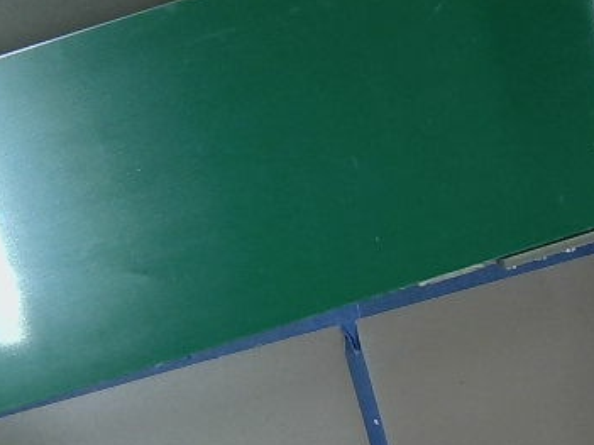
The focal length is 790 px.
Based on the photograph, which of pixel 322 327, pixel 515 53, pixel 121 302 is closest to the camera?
pixel 515 53

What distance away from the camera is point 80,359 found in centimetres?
36.5

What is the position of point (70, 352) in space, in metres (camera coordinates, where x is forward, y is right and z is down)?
(0.365, -0.102, 0.059)

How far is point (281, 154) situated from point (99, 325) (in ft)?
0.37

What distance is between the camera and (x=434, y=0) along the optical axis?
0.33m

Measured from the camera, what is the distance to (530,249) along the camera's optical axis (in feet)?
1.16

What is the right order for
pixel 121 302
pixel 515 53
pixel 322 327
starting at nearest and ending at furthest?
pixel 515 53
pixel 121 302
pixel 322 327

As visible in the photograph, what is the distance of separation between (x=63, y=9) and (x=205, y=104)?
0.11 meters

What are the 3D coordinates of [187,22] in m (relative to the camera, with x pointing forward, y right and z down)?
(0.335, -0.046, -0.084)

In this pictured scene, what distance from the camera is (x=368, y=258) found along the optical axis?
354 mm

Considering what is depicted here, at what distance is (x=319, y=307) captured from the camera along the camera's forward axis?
35.9 cm

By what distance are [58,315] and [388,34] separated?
192 millimetres

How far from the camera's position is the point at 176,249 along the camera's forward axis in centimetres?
35.5

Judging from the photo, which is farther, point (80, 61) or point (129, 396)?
point (129, 396)

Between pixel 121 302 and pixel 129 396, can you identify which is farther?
pixel 129 396

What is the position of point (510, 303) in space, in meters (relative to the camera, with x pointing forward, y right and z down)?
(0.435, 0.119, 0.046)

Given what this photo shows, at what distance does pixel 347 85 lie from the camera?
0.34 m

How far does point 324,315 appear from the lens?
1.428 ft

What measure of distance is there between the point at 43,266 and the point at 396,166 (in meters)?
0.16

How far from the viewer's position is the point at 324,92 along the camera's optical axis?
13.38 inches

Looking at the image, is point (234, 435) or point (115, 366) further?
point (234, 435)

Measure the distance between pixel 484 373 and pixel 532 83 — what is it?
0.596 feet

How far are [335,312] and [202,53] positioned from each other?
0.17 meters
